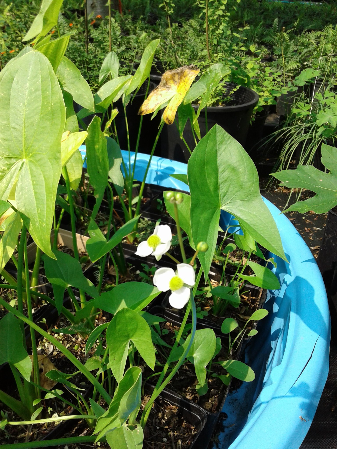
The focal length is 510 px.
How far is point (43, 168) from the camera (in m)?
0.667
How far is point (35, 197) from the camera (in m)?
0.661
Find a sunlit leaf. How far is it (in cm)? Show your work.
Pixel: (227, 193)
Edges: (207, 134), (283, 258)
Size in the image = sqrt((283 - 207)^2 + (258 - 134)^2) = 145 px
True size ≈ 20.5 cm
Depth = focal length * true size / size in the image = 510 * 20.5 / 145 = 72.1 cm
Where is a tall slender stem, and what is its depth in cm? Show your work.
Pixel: (30, 318)
Edges: (25, 238), (38, 397)
Size in the image = sqrt((38 - 25)^2 + (397 - 238)^2) = 160 px
True size ≈ 25.4 cm
Depth = focal length * true size / size in the image = 510 * 25.4 / 160 = 81.0 cm
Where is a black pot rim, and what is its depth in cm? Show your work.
Pixel: (235, 107)
Edges: (194, 110), (258, 95)
Size in the image = sqrt((258 - 194)^2 + (110 - 95)^2) = 66 px
True size ≈ 19.5 cm
Depth = focal length * true size / size in the image = 510 * 19.5 / 66 = 150.7 cm
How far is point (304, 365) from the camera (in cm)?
81.6
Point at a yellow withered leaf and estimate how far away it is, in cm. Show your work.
Pixel: (170, 92)
Edges: (144, 115), (193, 65)
Size in the image = sqrt((193 - 144)^2 + (115 - 65)^2) = 70 px
True size ≈ 12.8 cm
Depth = focal length * true size / size in the image = 510 * 12.8 / 70 = 93.3 cm
